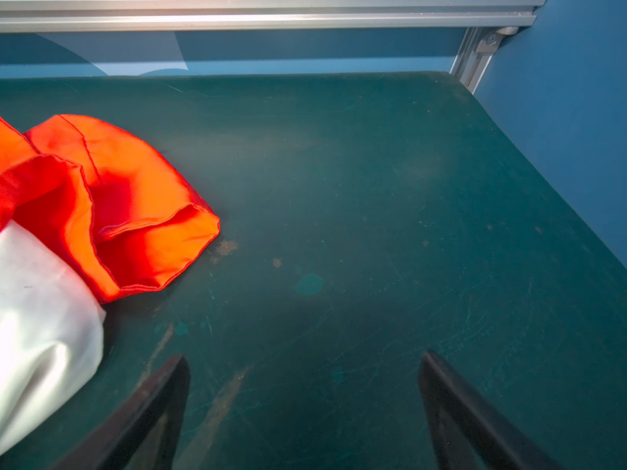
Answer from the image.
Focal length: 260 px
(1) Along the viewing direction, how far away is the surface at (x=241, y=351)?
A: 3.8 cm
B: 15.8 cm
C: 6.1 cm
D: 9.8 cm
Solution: B
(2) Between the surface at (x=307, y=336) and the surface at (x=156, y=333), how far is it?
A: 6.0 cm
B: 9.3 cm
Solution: B
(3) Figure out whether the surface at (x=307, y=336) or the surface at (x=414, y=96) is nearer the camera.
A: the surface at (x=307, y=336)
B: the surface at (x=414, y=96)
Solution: A
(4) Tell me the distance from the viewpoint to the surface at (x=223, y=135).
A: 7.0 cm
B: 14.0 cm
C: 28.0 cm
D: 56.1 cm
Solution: C
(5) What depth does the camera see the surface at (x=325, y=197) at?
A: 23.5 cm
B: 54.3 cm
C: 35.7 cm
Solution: A
